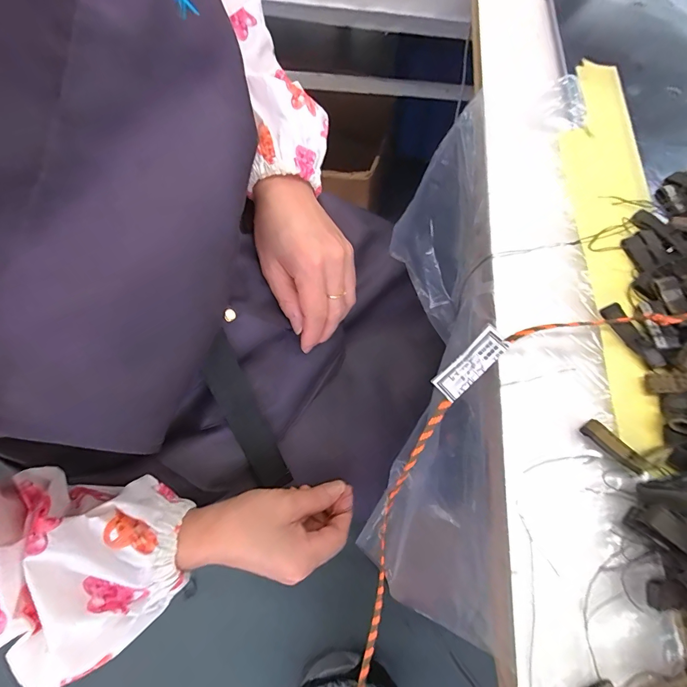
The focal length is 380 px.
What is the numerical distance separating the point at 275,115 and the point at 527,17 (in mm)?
290

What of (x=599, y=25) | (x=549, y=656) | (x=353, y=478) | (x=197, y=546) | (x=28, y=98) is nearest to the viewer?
(x=28, y=98)

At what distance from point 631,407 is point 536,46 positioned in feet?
1.07

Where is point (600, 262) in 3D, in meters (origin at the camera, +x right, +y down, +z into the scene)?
(0.149, -0.047, 0.216)

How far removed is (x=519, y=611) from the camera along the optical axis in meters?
0.16

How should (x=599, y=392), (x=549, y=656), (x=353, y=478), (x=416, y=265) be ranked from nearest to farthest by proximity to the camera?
(x=549, y=656) < (x=599, y=392) < (x=353, y=478) < (x=416, y=265)

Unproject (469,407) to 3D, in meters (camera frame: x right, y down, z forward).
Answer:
(0.075, 0.038, 0.224)

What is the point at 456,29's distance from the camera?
1.958 ft

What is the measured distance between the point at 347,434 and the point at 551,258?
21.6 centimetres

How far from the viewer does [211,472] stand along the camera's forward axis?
0.29 m

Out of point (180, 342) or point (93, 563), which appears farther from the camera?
point (93, 563)

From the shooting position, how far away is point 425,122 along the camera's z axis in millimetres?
1143

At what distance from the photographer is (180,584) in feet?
0.82

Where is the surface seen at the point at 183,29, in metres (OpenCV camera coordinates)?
(-0.073, -0.143, 0.171)

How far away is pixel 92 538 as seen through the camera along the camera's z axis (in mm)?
220

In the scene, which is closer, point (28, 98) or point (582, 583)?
point (28, 98)

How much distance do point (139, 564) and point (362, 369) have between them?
9.35 inches

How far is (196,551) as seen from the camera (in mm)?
247

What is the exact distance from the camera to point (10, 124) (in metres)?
0.12

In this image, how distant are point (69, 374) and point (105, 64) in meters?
0.12

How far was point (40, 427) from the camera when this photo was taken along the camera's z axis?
0.456ft

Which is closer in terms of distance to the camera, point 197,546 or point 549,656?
point 549,656

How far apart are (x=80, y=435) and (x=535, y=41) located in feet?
1.47
